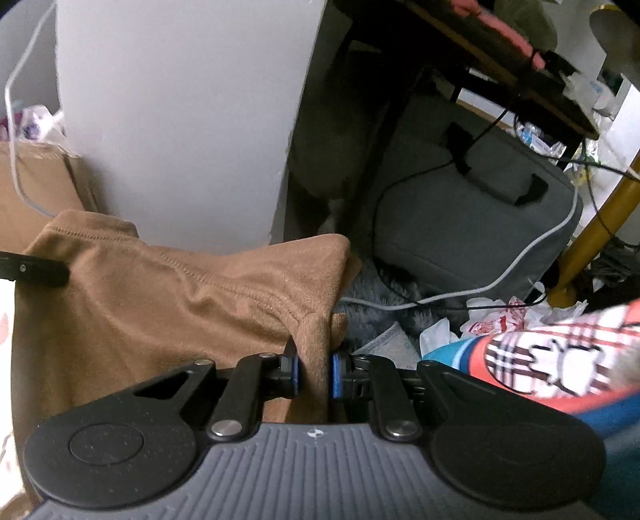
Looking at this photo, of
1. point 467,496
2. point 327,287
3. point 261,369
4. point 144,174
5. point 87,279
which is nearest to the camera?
point 467,496

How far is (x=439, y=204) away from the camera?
413 mm

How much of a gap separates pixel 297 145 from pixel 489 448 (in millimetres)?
507

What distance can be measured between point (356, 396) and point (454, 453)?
0.04 meters

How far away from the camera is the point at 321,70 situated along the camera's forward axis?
510mm

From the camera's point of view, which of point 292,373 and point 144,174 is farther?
point 144,174

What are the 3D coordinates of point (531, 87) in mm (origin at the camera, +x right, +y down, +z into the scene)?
(264, -230, 246)

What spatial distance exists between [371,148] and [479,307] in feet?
0.98

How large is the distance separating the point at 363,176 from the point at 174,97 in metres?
0.28

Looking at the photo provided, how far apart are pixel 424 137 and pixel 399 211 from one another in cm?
12.2

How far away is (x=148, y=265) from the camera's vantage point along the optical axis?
16.8cm

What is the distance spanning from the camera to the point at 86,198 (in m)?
0.23

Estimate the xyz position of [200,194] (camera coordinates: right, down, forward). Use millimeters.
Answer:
(-108, -71, 253)

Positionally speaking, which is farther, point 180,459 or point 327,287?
point 327,287

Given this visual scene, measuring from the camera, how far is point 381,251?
0.49m

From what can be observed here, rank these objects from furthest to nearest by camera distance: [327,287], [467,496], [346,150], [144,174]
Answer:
[346,150] → [144,174] → [327,287] → [467,496]

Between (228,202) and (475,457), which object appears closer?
(475,457)

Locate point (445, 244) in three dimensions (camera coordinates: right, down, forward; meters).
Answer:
(0.200, -0.045, 0.441)

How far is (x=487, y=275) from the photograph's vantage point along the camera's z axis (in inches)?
17.07

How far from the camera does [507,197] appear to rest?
1.215 feet

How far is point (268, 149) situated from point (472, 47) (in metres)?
0.25

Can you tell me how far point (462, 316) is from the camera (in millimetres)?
454

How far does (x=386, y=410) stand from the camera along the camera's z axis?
0.06 meters
